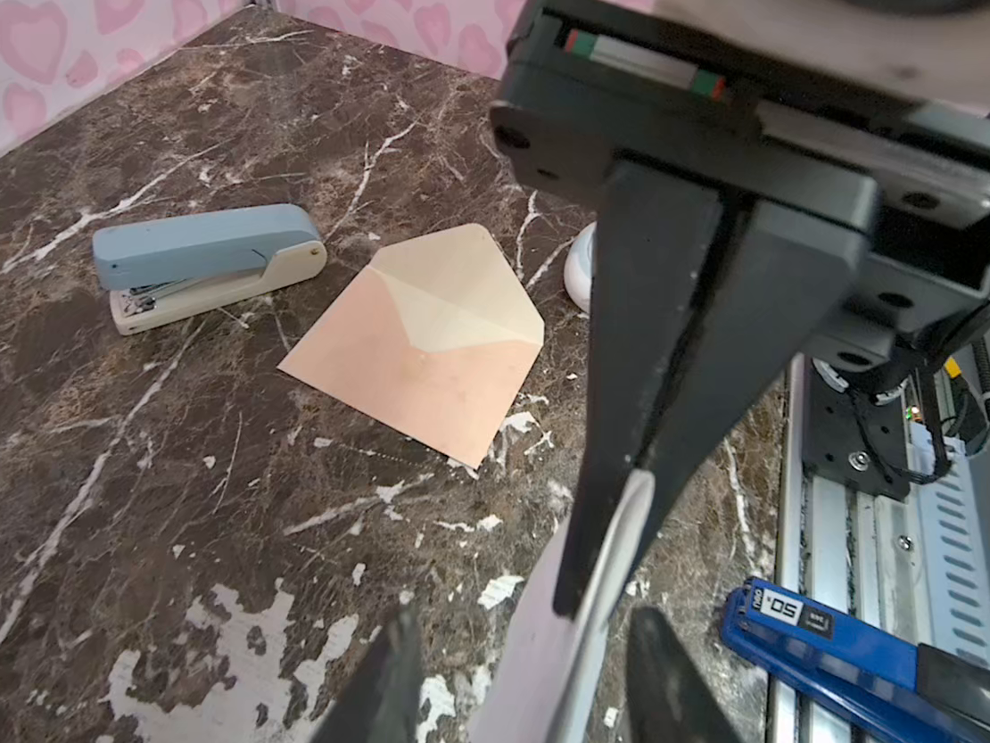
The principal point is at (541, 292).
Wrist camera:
the fingertips are the origin. camera axes are x right, y up, z forward. where is the grey-blue stapler, in meters? (-0.223, 0.073, 0.333)
Quick one: the flat peach-orange paper rectangle relative to the gripper fingertips, in meters, axes x right, y up, z forward? (-0.075, 0.009, 0.353)
